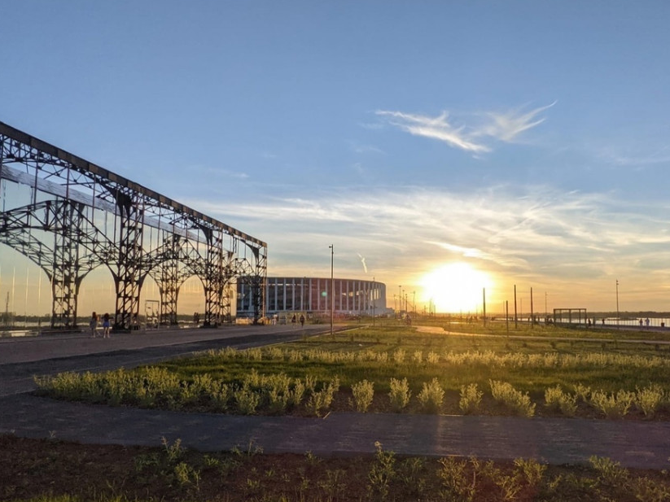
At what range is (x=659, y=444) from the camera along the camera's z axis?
7.32m

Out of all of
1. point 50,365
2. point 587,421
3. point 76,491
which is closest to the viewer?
point 76,491

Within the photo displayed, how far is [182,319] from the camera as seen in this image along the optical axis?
255ft

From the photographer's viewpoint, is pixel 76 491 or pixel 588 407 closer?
pixel 76 491

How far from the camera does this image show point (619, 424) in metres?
8.82

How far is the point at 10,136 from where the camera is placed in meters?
35.3

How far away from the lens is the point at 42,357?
21688 mm

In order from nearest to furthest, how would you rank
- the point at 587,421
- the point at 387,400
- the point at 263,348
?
the point at 587,421 < the point at 387,400 < the point at 263,348

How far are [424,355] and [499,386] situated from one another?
460 inches

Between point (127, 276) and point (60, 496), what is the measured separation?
1772 inches

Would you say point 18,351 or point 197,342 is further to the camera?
point 197,342

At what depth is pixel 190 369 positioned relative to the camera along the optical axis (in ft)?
57.8

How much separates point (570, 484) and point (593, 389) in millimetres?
8291

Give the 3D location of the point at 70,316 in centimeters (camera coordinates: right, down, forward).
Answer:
(-2236, 588, 4549)

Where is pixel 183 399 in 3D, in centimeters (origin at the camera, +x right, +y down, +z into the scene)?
(-331, 333, 1134)

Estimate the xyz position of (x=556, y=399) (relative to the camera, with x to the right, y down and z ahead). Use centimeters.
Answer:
(502, 339, 1060)

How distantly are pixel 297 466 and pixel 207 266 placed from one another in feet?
199

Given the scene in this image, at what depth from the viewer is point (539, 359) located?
20.4 meters

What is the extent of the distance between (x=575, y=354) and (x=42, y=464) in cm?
2409

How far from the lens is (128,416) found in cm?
1015

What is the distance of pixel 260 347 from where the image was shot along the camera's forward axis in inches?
1143

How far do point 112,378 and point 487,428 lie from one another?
9.72m

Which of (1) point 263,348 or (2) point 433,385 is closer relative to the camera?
(2) point 433,385
